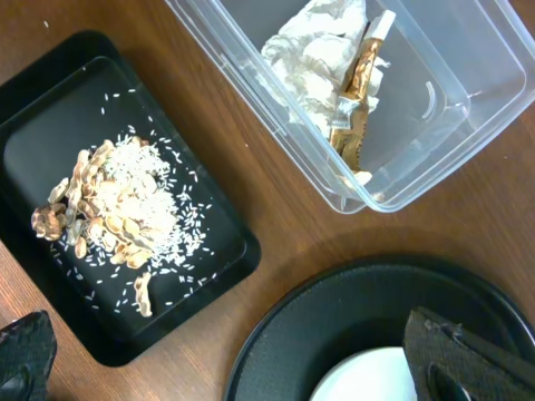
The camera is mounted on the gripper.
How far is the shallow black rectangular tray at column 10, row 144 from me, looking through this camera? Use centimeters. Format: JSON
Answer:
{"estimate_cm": 35.8}
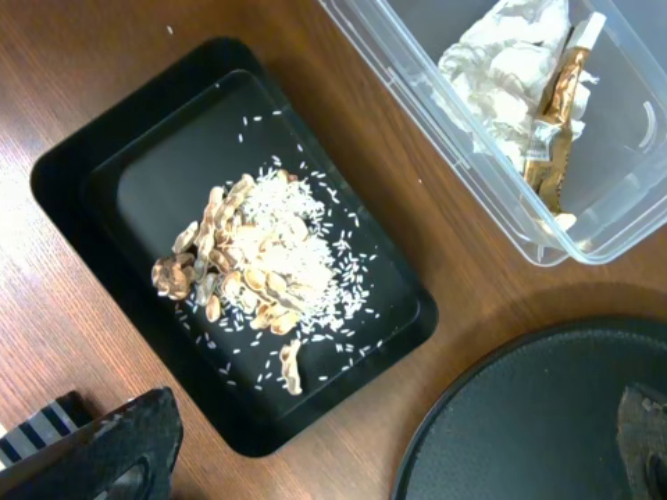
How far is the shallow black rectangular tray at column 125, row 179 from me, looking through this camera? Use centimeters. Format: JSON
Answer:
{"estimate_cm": 35.8}
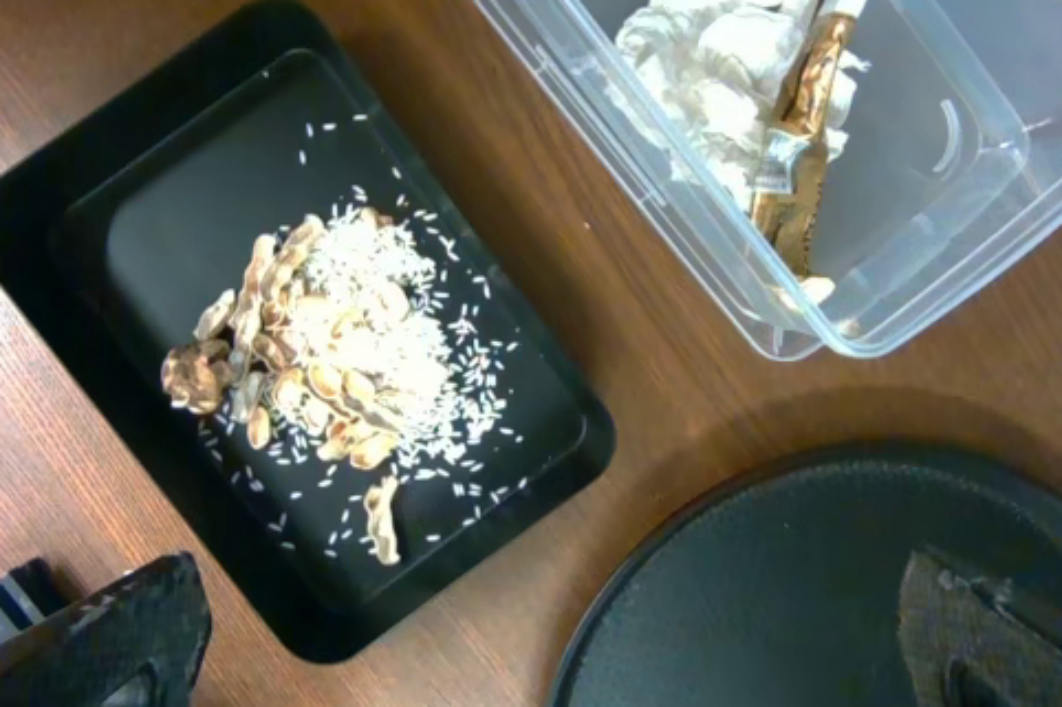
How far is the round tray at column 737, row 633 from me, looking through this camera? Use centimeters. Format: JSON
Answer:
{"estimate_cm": 38.6}
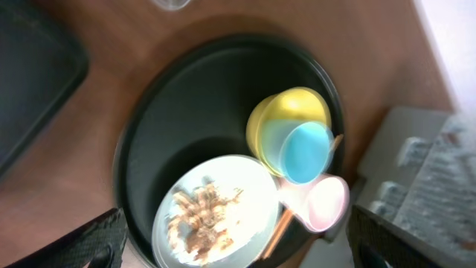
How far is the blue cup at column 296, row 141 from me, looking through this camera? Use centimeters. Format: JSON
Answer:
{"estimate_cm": 30.3}
